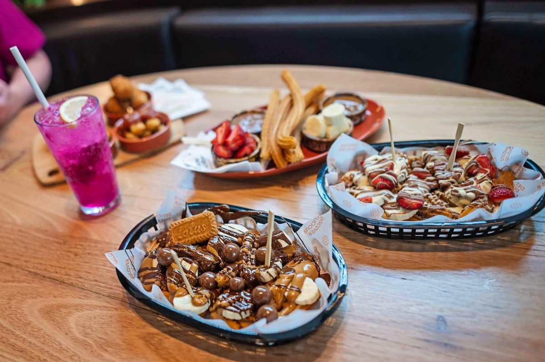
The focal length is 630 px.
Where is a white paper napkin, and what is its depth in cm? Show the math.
Position in the image: (175, 98)
Opposite edges: (138, 86), (209, 108)
Span in pixels = sqrt((209 - 138)^2 + (108 - 86)^2) = 74 px
Physical span ≈ 12.3 cm
Depth = focal length * physical span / span in pixels = 630 * 12.3 / 74 = 104.7 cm
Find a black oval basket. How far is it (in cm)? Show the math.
Position in the image: (226, 330)
Opposite edges: (115, 269), (333, 312)
Span in pixels = sqrt((333 - 115)^2 + (312 - 269)^2) = 222 px
Physical span ≈ 20.8 cm
Depth = focal length * physical span / span in pixels = 630 * 20.8 / 222 = 59.0 cm
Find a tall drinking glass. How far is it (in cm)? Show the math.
Position in the image: (82, 154)
Opposite edges: (58, 100), (107, 212)
Span in pixels = sqrt((107 - 58)^2 + (212 - 100)^2) = 122 px
Physical span ≈ 14.6 cm
Depth = focal length * physical span / span in pixels = 630 * 14.6 / 122 = 75.4 cm
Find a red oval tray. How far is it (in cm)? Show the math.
Position in the image: (313, 155)
Opposite edges: (215, 177), (384, 114)
Span in pixels = sqrt((384 - 215)^2 + (177 - 114)^2) = 180 px
Physical span ≈ 25.5 cm
Depth = focal length * physical span / span in pixels = 630 * 25.5 / 180 = 89.2 cm
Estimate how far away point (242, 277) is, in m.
0.625
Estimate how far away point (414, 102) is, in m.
0.951
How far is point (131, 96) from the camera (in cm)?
98.2
